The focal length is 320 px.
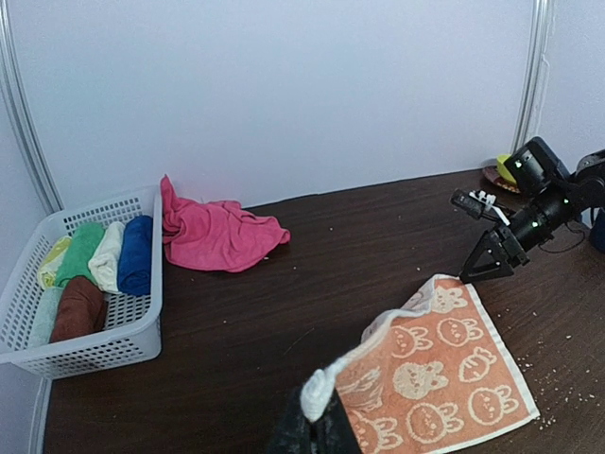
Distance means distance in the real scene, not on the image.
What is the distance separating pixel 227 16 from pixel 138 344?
1.710 ft

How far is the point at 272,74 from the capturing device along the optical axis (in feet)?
1.74

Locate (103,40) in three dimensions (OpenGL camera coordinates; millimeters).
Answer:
(-353, 334, -392)

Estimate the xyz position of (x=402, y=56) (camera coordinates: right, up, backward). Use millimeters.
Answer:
(192, 376, -574)

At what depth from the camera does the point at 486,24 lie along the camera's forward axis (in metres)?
0.57

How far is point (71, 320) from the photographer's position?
1.054ft

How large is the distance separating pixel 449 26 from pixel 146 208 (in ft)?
2.44

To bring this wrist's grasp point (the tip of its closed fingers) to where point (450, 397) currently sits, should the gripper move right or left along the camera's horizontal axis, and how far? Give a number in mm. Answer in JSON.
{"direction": "right", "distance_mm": 160}

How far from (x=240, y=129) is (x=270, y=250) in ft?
0.78

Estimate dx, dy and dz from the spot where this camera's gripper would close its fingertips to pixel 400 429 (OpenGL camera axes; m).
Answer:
(0.095, -0.153, -0.194)

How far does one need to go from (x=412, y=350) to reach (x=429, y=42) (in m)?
0.61

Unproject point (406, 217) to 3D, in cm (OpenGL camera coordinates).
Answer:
(19.1, 3.9, -61.7)

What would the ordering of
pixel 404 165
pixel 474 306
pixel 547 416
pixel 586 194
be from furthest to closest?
pixel 404 165 > pixel 474 306 > pixel 586 194 > pixel 547 416

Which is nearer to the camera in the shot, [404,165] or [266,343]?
[266,343]

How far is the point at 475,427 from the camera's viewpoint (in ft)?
0.91

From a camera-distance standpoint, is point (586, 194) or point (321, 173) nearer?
point (586, 194)

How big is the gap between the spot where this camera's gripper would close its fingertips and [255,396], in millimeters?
277

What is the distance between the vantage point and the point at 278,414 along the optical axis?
1.021 feet

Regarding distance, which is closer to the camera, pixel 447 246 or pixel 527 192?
pixel 527 192

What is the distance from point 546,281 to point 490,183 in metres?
0.37

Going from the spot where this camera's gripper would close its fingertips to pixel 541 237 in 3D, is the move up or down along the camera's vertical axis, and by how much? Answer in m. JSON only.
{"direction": "up", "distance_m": 0.051}

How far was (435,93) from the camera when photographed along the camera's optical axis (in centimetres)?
64.3

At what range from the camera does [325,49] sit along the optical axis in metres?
0.53

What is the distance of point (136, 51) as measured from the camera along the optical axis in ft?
1.40

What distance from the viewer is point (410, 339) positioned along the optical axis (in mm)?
384

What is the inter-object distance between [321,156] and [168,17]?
1.346ft

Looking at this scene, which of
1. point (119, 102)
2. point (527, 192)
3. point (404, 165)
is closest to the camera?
point (527, 192)
